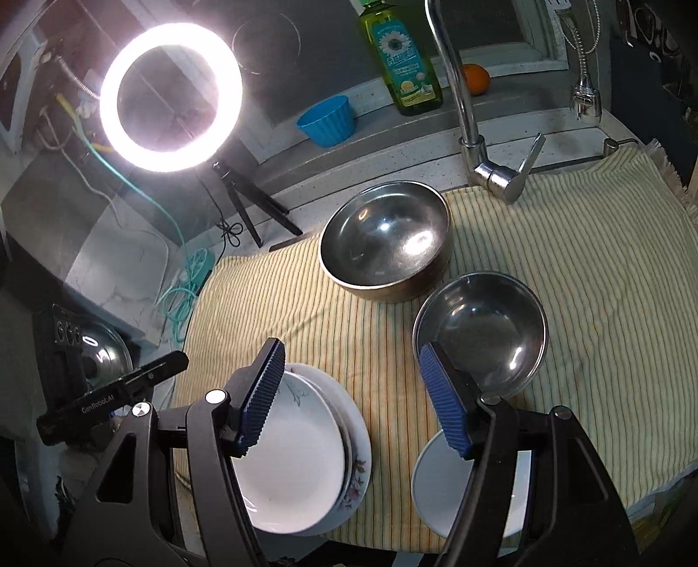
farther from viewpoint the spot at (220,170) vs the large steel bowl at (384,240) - The spot at (220,170)
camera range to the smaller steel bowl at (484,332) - 0.21 m
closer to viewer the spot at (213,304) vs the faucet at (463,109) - The faucet at (463,109)
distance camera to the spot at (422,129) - 0.41 m
